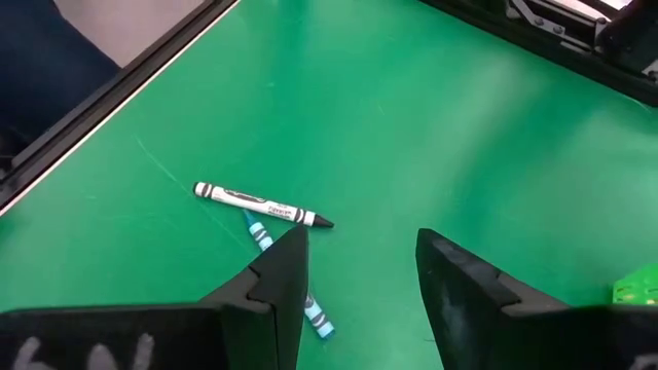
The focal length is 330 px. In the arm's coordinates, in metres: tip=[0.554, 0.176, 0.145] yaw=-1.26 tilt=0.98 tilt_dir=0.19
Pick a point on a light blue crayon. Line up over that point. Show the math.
Light blue crayon: pixel (317, 317)
Going straight down, the gripper lands at: (320, 318)
Offset right in the image ≈ -0.002 m
Offset up in the image ≈ 0.001 m
Image right, in the arm's axes = (cos(yaw), sin(yaw)) = (cos(-1.26), sin(-1.26)) = (0.306, -0.952)
Image up, in the arm's axes = (-sin(yaw), cos(yaw)) = (0.952, 0.306)
Move = offset right × image right + offset up × image up = -0.002 × (0.306, -0.952) + 0.001 × (0.952, 0.306) = (0.000, 0.002) m
Target = tip + move = (0.554, 0.176) + (0.000, 0.002) = (0.554, 0.178) m
Length of the move = √(0.000² + 0.002²) = 0.002 m
Lined up before the move (within 0.02 m)? 0.002 < 0.02, so yes
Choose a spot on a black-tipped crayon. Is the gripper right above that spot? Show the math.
Black-tipped crayon: pixel (261, 206)
Going straight down, the gripper lands at: (320, 318)
Offset right in the image ≈ -0.041 m
Offset up in the image ≈ 0.066 m
Image right, in the arm's axes = (cos(yaw), sin(yaw)) = (cos(-1.26), sin(-1.26)) = (0.306, -0.952)
Image up, in the arm's axes = (-sin(yaw), cos(yaw)) = (0.952, 0.306)
Move = offset right × image right + offset up × image up = -0.041 × (0.306, -0.952) + 0.066 × (0.952, 0.306) = (0.050, 0.059) m
Target = tip + move = (0.554, 0.176) + (0.050, 0.059) = (0.604, 0.235) m
Length of the move = √(0.050² + 0.059²) = 0.077 m
Lined up (within 0.02 m)? 0.077 ≥ 0.02, so no
